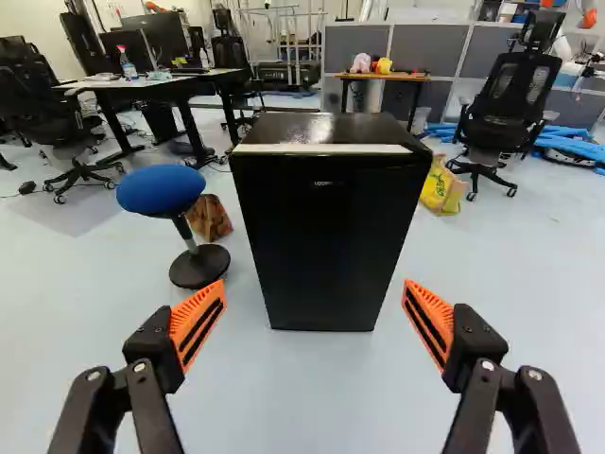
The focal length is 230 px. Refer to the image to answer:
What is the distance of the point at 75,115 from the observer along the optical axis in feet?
5.030

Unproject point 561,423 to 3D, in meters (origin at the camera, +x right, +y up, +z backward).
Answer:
(0.093, -0.070, -0.079)

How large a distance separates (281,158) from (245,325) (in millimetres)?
816

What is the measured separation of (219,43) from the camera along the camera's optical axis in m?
2.229

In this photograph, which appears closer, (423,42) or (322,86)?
(423,42)

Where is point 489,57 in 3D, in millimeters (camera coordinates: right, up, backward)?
(1940, 1955, -2405)

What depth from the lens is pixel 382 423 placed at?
30.03 inches

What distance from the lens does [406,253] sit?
1372 mm

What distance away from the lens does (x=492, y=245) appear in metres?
1.411

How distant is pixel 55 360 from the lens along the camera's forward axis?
900 millimetres

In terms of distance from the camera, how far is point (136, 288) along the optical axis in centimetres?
118.6

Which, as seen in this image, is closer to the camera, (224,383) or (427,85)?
(224,383)

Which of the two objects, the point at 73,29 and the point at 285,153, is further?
the point at 73,29

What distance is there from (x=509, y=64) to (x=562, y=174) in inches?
60.74

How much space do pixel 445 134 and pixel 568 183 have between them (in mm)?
1298

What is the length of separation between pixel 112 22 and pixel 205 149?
487.3cm

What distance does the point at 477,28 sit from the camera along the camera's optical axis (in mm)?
2282
